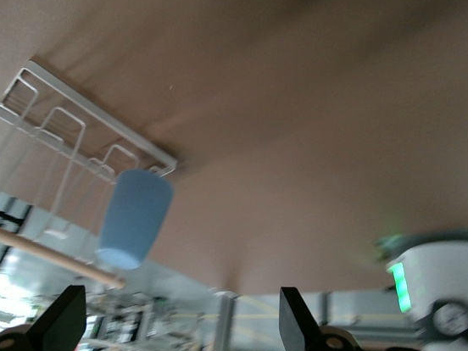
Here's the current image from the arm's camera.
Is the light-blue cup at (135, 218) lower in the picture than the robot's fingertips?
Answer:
no
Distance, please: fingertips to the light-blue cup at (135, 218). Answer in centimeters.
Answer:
23.2
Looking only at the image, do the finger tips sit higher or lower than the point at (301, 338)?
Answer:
higher
